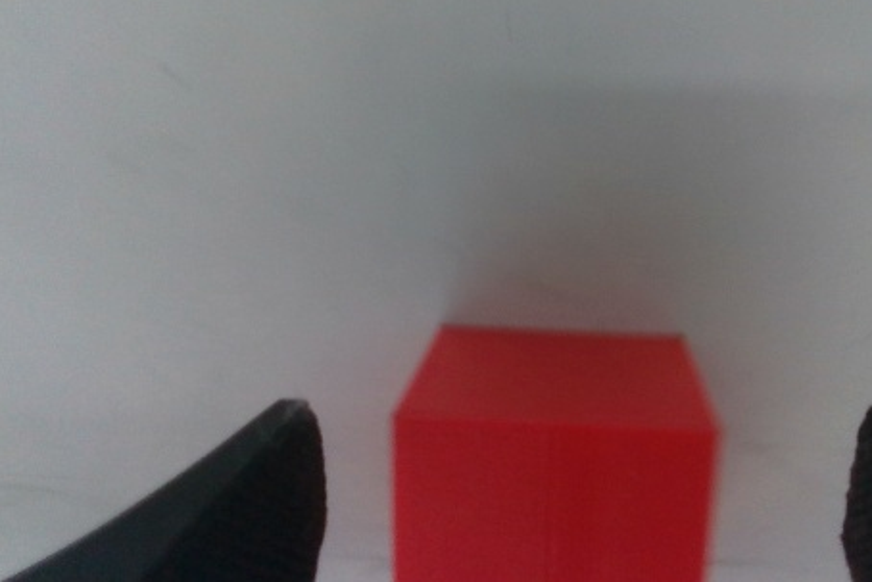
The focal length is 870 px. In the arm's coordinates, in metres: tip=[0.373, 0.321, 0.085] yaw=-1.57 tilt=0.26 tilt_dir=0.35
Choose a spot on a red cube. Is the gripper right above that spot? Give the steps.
Red cube: pixel (554, 448)
Going straight down, the gripper lands at: (592, 412)
Offset right in the picture ≈ -0.006 m
Offset up in the picture ≈ -0.006 m
Picture right, in the arm's axes = (cos(yaw), sin(yaw)) = (cos(-1.57), sin(-1.57)) = (0.001, -1.000)
Picture up, in the arm's axes = (-sin(yaw), cos(yaw)) = (1.000, 0.001)
Move = offset right × picture right + offset up × picture up = -0.006 × (0.001, -1.000) + (-0.006) × (1.000, 0.001) = (-0.006, 0.006) m
Goal = tip + move = (0.373, 0.321) + (-0.006, 0.006) = (0.367, 0.327) m
Distance to move = √((-0.006)² + 0.006²) = 0.008 m
Lined up (within 0.02 m)? 0.008 < 0.02, so yes
